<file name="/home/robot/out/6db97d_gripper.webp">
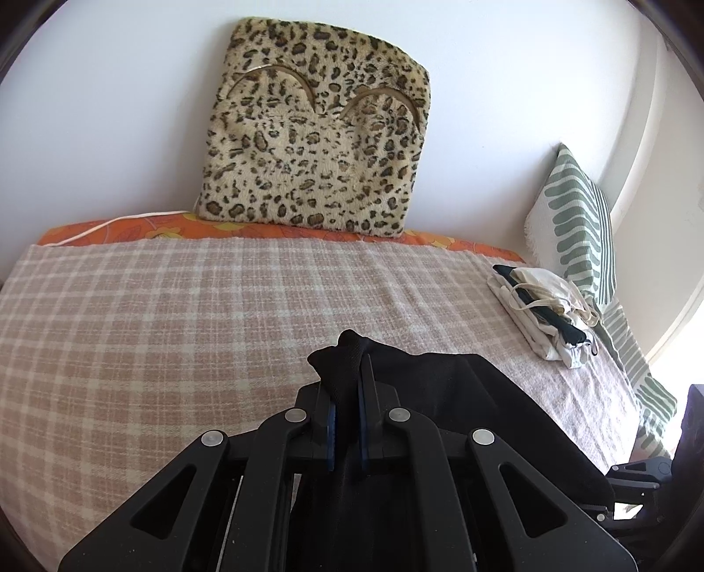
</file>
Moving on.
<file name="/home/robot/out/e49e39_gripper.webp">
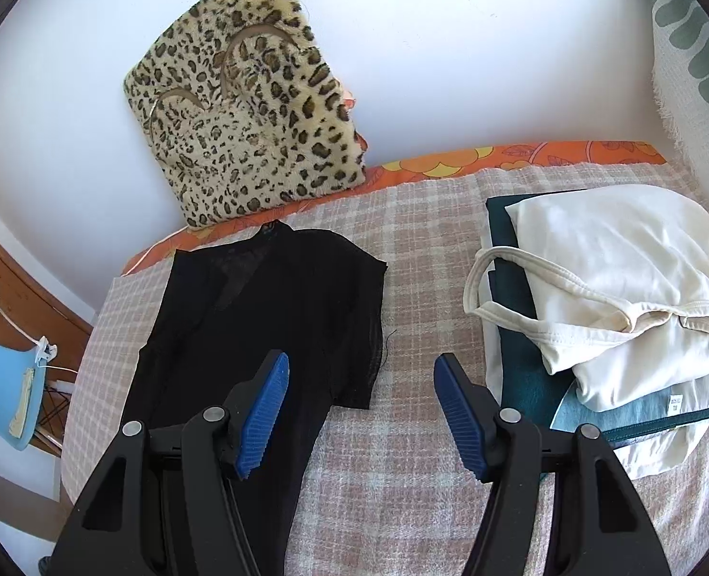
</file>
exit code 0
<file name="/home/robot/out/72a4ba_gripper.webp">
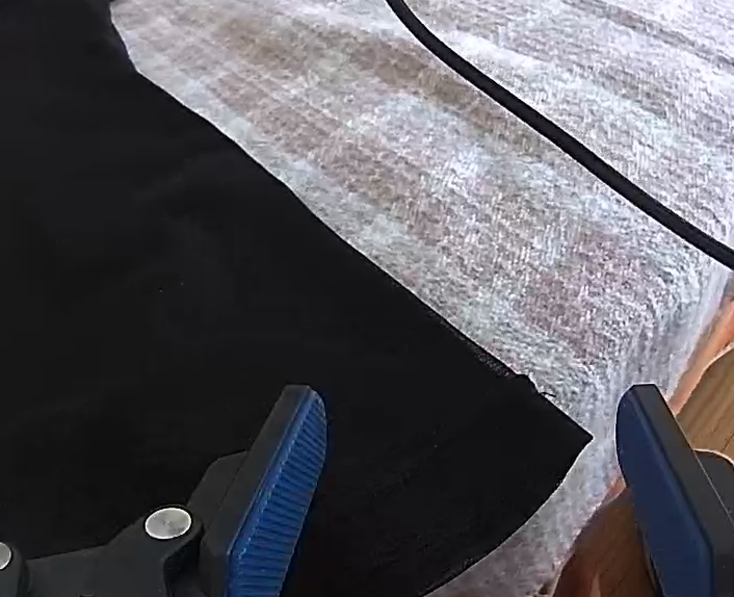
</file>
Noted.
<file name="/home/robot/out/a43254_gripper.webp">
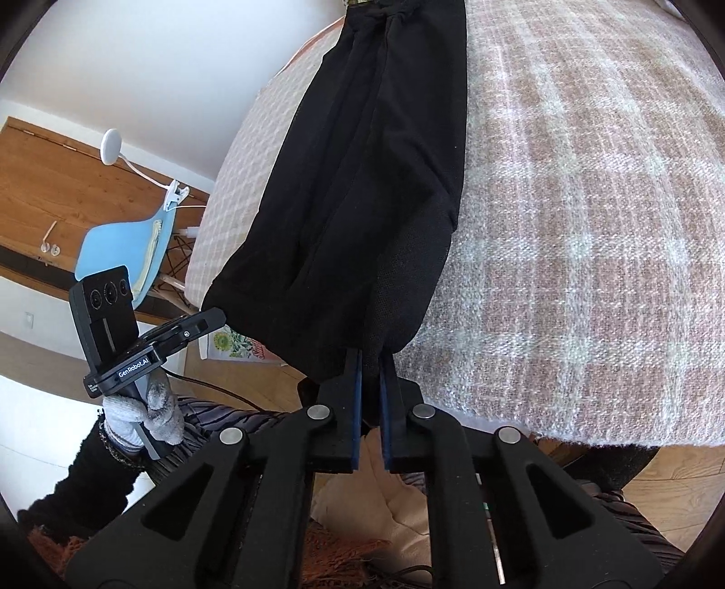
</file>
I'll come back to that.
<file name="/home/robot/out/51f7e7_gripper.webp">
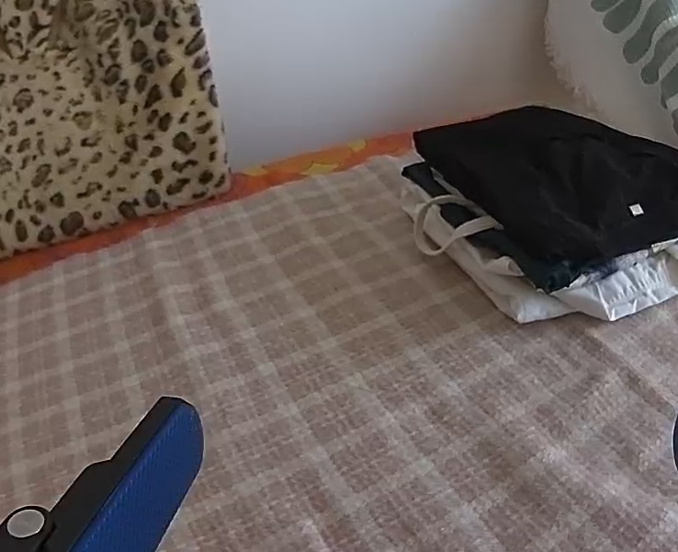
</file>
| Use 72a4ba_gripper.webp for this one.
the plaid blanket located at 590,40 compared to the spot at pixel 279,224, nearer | the spot at pixel 279,224 |
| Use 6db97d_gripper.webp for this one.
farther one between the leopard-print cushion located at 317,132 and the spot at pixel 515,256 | the spot at pixel 515,256 |
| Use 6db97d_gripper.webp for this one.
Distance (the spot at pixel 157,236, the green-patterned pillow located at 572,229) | 39.1 in |
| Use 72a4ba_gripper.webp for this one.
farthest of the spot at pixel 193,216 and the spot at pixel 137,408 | the spot at pixel 193,216 |
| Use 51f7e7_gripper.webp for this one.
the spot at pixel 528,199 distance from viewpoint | 14.9 in |
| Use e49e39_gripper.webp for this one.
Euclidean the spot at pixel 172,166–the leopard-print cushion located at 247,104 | 7.8 in |
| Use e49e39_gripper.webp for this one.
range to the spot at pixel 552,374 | 4.5 in |
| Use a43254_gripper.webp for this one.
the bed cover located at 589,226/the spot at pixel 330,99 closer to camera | the bed cover located at 589,226 |
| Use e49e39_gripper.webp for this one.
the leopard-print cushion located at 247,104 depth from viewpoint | 12.9 in |
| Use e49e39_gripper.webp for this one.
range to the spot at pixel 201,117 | 13.7 in |
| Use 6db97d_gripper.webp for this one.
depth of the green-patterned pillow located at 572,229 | 23.1 in |
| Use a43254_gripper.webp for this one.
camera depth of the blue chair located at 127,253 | 32.0 in |
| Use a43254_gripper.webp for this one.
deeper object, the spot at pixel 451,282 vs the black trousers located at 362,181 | the black trousers located at 362,181 |
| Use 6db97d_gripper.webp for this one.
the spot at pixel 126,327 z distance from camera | 7.8 in |
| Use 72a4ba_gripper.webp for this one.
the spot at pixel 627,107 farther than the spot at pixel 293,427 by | 3.8 in |
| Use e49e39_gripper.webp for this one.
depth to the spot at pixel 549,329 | 4.1 in |
